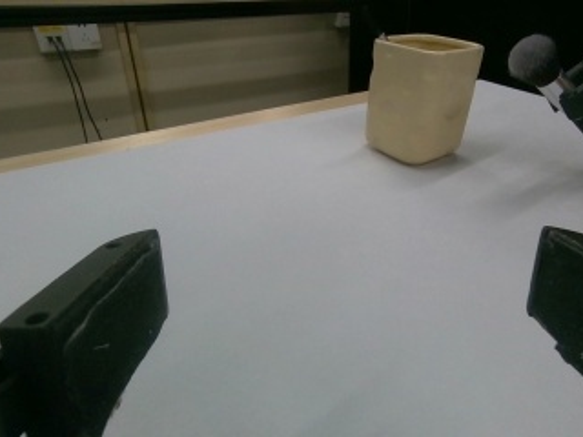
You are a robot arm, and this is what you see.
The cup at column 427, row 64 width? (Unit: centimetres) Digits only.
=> 9.6
